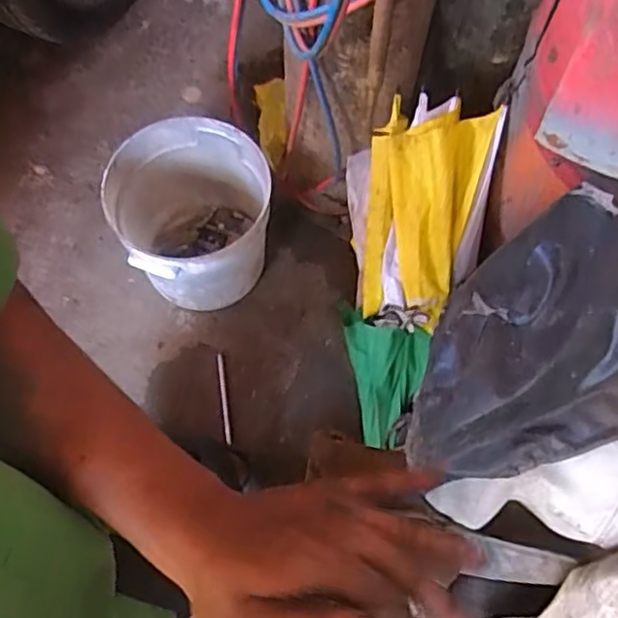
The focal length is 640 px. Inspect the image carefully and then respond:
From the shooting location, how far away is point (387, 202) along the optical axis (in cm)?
118.4

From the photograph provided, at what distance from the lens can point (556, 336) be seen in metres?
0.699

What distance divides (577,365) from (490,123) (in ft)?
1.634

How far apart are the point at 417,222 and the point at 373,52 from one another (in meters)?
0.305

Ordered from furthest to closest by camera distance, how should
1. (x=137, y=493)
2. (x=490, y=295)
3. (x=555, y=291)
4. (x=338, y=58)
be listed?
(x=338, y=58)
(x=490, y=295)
(x=555, y=291)
(x=137, y=493)

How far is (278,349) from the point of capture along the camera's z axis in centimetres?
140.2

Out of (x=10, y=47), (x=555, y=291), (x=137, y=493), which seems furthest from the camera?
(x=10, y=47)

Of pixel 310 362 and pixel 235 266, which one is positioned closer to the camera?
pixel 235 266

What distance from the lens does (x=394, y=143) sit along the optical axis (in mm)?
1153

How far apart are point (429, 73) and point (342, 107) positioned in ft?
0.650

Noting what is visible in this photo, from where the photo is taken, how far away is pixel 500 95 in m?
1.033

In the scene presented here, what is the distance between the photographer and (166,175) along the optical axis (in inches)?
53.92

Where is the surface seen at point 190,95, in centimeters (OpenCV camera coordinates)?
(-30.9, -55.9, 166.6)

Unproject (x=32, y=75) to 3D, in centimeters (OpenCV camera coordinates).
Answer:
(-71.3, -60.2, 164.0)

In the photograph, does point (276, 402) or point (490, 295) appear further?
point (276, 402)

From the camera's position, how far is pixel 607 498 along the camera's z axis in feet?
2.473

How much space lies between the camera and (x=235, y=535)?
0.314 metres

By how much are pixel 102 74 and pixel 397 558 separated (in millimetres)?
1632

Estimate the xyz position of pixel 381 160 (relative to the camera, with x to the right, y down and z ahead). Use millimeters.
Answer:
(133, -272, 1169)

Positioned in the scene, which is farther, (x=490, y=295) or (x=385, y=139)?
(x=385, y=139)

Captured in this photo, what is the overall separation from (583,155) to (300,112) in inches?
34.56

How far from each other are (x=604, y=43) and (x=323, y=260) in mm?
1102

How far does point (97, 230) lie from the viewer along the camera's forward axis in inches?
59.35
